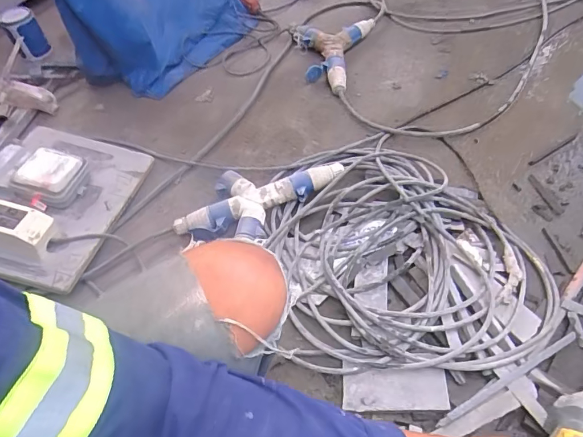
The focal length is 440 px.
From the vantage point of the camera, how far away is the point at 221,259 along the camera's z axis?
0.36 metres

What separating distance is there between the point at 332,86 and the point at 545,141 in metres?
0.54

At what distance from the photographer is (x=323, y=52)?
129.7 cm

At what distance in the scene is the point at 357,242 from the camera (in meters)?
0.85

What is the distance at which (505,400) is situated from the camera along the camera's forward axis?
2.110 feet

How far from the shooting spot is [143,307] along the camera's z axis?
0.34m

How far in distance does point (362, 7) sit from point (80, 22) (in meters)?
0.85

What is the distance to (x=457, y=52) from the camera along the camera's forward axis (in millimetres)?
1270

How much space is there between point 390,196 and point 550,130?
1.533 ft

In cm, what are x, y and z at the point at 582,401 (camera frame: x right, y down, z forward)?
(30.0, 18.9, 43.2)

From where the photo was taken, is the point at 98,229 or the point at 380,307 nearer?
the point at 380,307

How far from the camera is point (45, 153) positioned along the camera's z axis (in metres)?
0.96

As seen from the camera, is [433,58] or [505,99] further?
[433,58]

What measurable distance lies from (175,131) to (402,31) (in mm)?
772

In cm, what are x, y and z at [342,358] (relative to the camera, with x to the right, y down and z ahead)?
(8.6, 23.4, 71.8)

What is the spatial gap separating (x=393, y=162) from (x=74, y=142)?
767 millimetres

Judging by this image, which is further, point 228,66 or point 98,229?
point 228,66

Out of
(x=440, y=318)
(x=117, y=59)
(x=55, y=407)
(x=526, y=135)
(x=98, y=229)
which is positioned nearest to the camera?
(x=55, y=407)

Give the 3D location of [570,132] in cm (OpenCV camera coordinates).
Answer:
(66.6, -20.4, 103.0)

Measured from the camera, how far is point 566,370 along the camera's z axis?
677 millimetres

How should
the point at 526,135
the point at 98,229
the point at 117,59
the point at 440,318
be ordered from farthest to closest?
the point at 117,59, the point at 526,135, the point at 98,229, the point at 440,318

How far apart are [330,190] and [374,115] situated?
14.95 inches

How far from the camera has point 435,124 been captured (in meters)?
1.08
